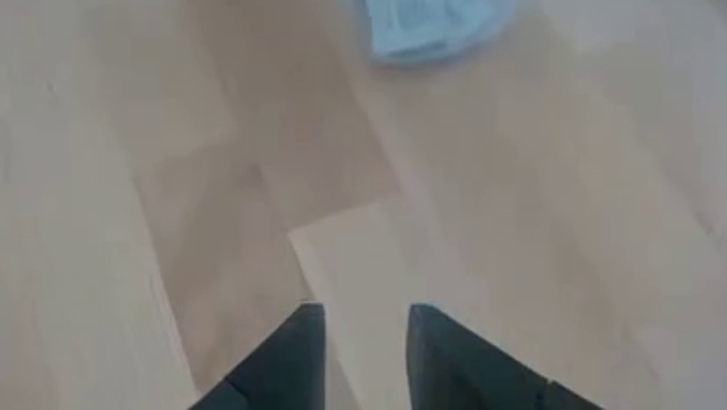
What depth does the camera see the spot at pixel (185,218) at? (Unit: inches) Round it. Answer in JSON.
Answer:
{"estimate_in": 9}
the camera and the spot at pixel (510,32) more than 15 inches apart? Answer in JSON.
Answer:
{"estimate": false}
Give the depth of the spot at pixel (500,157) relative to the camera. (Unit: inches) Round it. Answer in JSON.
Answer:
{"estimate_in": 9}
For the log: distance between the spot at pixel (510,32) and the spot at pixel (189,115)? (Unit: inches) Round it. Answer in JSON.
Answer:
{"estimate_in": 5}
